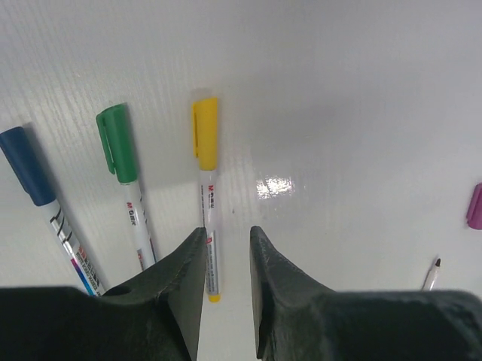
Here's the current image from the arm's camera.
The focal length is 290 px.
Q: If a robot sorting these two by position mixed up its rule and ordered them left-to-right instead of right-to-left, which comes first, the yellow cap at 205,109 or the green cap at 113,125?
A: the green cap
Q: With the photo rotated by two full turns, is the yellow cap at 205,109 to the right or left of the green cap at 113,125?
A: right
